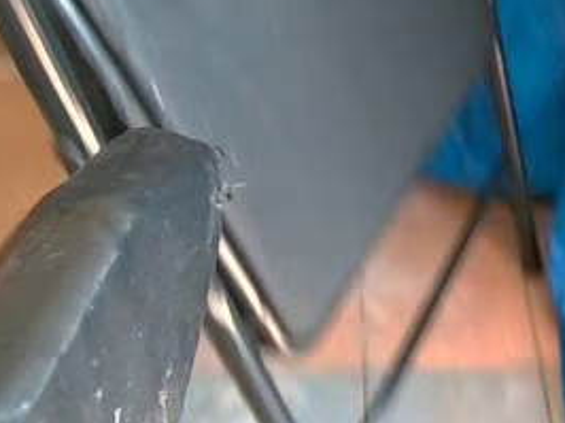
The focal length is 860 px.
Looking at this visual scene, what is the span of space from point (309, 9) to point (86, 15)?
6.16 inches

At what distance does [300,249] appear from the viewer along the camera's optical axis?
0.531m

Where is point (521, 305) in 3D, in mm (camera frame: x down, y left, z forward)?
(104, -263, 942)

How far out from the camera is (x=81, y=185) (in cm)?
8.4

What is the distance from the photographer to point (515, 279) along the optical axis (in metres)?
0.961

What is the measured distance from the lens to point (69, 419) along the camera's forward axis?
67mm

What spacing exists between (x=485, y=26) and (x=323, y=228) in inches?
10.82

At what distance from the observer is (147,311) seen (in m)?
0.080

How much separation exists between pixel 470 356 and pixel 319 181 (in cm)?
43.9

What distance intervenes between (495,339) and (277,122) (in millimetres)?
510

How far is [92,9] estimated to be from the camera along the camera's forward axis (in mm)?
403

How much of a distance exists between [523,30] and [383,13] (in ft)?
0.775

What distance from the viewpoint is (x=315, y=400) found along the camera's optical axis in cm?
88.5

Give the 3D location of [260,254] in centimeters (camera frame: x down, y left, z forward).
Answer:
(2.3, 1.1, 50.2)

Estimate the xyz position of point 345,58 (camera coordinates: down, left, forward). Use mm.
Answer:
(-98, -40, 548)

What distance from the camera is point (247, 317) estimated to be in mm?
525

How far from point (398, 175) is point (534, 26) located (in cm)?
24.9

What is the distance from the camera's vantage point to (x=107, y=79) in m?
0.416
